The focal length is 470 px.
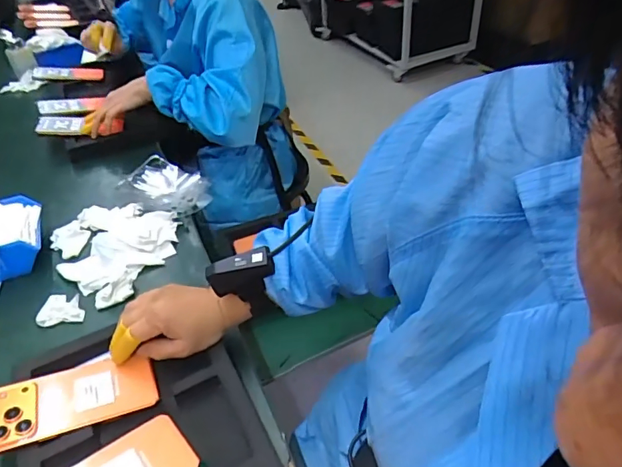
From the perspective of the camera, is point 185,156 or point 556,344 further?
point 185,156

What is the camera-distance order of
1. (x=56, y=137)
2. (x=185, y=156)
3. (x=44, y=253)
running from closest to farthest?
(x=44, y=253) < (x=56, y=137) < (x=185, y=156)

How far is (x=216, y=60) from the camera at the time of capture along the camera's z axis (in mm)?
889

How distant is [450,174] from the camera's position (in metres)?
0.265

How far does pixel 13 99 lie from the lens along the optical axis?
118.3 centimetres

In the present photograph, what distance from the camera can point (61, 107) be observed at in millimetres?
1022

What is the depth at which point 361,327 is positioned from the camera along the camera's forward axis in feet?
2.780

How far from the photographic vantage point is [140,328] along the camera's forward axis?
499 mm

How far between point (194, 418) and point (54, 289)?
312mm

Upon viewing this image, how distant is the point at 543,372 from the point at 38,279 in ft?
2.272

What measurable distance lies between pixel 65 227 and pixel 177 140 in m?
0.400

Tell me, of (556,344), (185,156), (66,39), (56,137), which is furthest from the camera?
(66,39)

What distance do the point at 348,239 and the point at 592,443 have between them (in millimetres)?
348

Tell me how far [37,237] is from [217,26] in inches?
20.31

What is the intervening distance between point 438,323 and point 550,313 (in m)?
0.071

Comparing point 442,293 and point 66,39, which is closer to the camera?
point 442,293

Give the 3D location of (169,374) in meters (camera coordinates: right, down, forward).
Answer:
(-0.157, 0.156, 0.515)

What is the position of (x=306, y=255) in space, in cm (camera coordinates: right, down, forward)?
(-0.4, 2.3, 47.9)

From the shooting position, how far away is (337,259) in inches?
17.69

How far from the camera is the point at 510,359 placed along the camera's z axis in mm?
221

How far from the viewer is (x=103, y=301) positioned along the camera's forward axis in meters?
0.625

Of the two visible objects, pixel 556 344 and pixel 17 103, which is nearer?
pixel 556 344

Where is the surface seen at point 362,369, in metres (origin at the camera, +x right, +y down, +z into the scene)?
(0.061, 0.162, 0.555)
